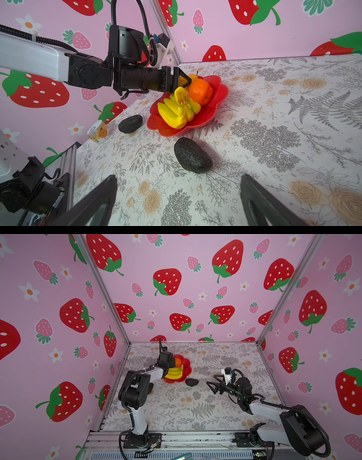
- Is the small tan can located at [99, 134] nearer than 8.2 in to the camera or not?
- Nope
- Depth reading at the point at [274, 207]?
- 2.4 in
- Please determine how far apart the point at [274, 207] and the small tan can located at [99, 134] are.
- 22.7 in
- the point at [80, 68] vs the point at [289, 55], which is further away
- The point at [289, 55]
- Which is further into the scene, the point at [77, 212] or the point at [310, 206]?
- The point at [310, 206]
